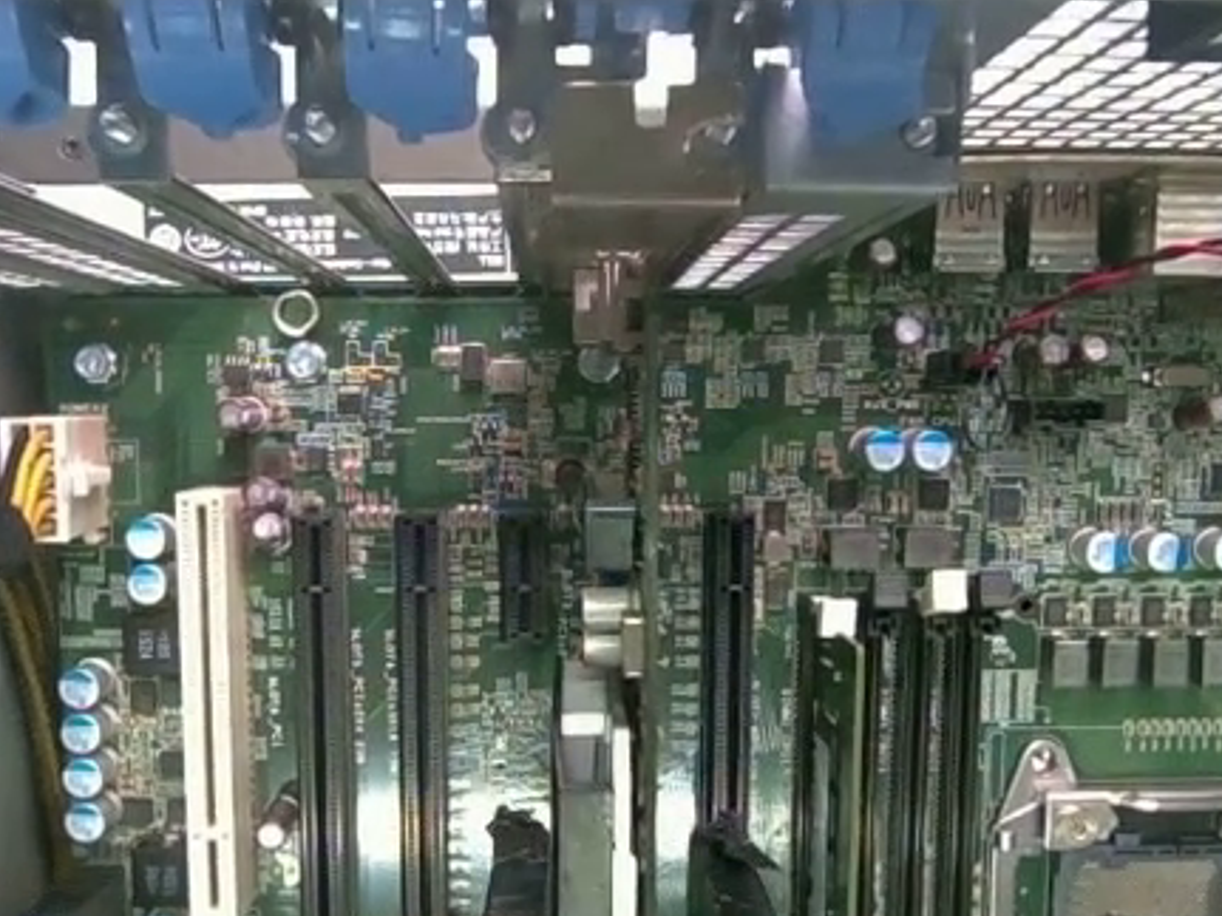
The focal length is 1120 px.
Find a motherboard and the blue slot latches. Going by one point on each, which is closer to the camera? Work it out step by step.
Motherboard: pixel (1030, 503), depth ≈ 22.7 cm
Blue slot latches: pixel (404, 60), depth ≈ 10.1 cm
Depths: 10.1 < 22.7
Answer: blue slot latches
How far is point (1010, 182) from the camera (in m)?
0.203
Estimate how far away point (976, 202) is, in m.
0.205
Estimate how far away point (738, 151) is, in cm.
11.3
